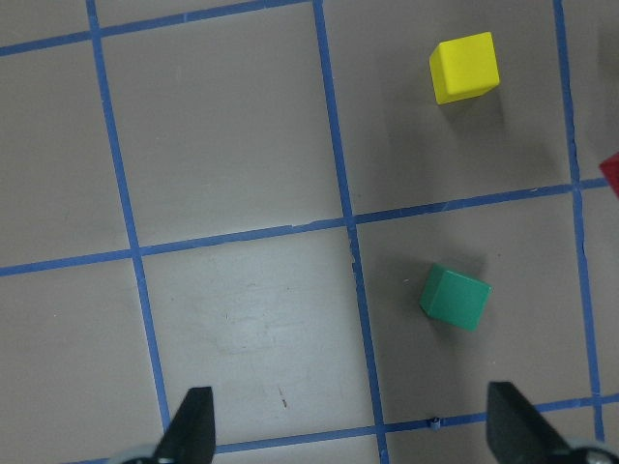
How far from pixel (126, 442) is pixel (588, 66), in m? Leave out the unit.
0.654
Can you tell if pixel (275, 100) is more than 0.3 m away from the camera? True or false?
True
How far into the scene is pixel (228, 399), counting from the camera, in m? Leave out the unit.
0.508
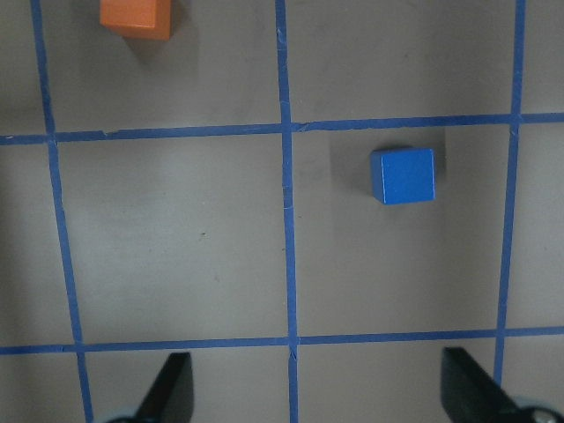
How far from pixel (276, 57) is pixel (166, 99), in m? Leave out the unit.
0.120
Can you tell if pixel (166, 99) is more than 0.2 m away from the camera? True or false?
True
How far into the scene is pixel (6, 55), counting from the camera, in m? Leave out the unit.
0.410
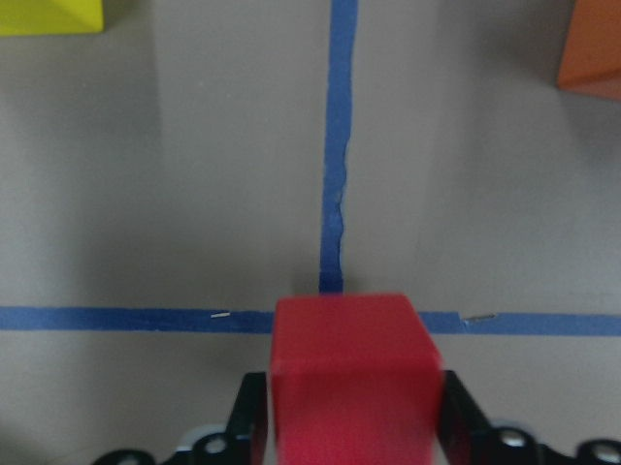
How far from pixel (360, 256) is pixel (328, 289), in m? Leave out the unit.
0.019
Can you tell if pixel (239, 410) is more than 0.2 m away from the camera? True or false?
False
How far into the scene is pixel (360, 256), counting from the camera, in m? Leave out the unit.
0.182
